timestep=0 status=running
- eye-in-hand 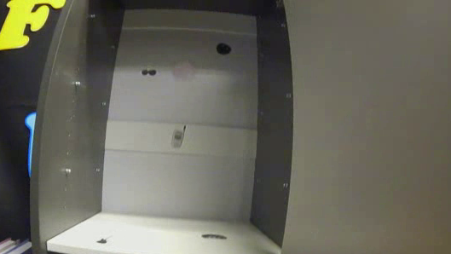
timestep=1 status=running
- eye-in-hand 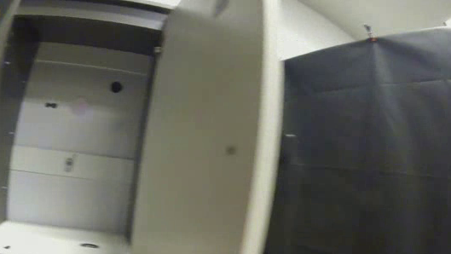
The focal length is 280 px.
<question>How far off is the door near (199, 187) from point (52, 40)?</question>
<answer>About 76.5 centimetres</answer>
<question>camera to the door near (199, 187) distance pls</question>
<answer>About 25.1 centimetres</answer>
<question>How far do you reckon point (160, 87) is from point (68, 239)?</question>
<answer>About 47.7 centimetres</answer>
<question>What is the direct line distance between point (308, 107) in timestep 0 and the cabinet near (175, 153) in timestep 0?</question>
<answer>About 37.4 centimetres</answer>
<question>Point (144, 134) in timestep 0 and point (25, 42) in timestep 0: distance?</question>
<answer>About 72.1 centimetres</answer>
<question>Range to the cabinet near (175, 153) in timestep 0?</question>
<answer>About 63.2 centimetres</answer>
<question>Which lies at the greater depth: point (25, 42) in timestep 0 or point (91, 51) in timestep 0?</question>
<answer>Point (25, 42) in timestep 0</answer>
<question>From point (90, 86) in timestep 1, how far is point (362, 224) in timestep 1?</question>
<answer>About 105.6 centimetres</answer>
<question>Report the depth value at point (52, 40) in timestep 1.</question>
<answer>About 68.9 centimetres</answer>
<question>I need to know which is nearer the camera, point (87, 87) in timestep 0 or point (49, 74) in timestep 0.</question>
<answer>Point (49, 74) in timestep 0</answer>
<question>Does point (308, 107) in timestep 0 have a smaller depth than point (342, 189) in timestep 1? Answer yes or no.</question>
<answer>Yes</answer>
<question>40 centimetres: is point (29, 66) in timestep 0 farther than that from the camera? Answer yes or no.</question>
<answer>Yes</answer>
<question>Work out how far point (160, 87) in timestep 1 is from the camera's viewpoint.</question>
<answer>About 47.8 centimetres</answer>
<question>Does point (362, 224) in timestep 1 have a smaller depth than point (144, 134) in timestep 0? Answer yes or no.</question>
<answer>No</answer>
